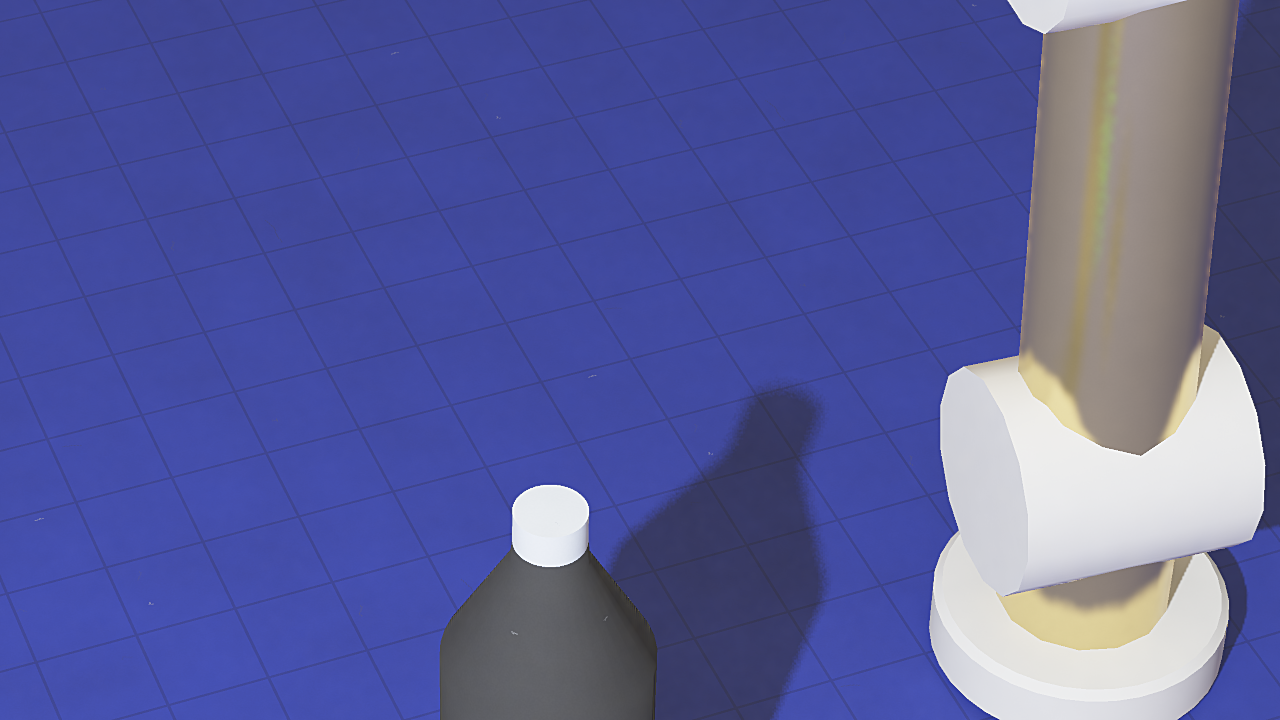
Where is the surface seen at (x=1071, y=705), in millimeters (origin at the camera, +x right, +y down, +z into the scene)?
(203, 162, 1892)

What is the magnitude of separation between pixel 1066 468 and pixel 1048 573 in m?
0.054

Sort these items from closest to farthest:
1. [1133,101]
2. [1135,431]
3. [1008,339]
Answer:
[1133,101], [1135,431], [1008,339]

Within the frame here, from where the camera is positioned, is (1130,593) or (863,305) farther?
(863,305)

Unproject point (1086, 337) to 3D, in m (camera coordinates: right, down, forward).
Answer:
(0.199, -0.010, 1.793)

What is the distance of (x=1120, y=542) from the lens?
1.842 m

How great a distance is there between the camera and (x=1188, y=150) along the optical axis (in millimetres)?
1734

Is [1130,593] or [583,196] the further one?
[583,196]

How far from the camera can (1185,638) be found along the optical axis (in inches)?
75.43

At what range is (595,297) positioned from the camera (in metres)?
2.146

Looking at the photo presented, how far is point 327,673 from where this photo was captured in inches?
76.08

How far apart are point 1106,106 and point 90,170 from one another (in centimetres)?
70.7

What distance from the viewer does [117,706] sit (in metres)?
1.913

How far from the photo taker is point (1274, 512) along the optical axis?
203.4cm

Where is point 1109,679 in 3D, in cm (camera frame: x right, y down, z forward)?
(22.1, 15.0, 189.4)

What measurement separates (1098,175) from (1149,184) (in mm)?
22

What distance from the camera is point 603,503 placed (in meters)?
2.027

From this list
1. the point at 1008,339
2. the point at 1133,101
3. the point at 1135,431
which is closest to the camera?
the point at 1133,101

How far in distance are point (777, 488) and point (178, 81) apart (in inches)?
18.33

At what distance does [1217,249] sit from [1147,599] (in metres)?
0.346

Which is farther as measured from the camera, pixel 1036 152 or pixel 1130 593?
pixel 1130 593

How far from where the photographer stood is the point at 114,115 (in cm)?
225.3

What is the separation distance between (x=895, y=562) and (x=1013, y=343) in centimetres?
18.2
